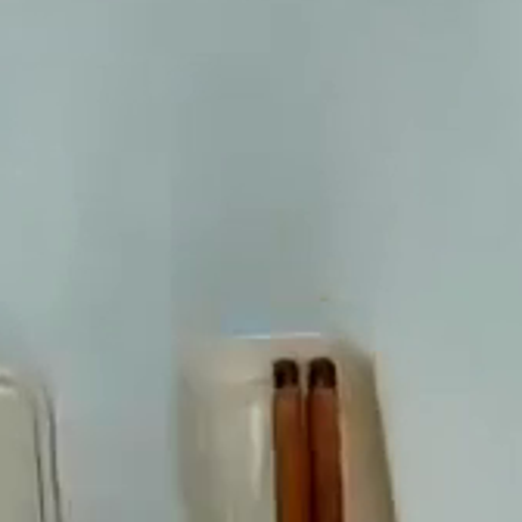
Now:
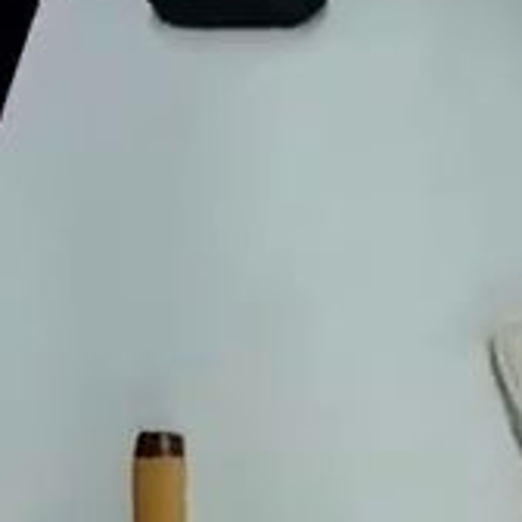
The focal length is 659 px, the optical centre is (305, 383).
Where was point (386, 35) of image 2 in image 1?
[4, 6]
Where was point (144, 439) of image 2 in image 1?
out of view
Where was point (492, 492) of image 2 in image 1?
out of view
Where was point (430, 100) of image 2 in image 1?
out of view
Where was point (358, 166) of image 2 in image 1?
out of view
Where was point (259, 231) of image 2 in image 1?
out of view
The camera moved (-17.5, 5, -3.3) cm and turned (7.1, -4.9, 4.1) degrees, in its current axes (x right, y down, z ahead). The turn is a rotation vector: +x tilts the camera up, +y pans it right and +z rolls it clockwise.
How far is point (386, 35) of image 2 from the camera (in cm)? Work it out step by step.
Match in image 1: (4, 6)
Lens distortion: too large to triangulate
Depth ≈ 31.6 cm
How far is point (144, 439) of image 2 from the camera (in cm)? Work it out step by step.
Match in image 1: out of view, so can't triangulate
Depth ≈ 20.0 cm
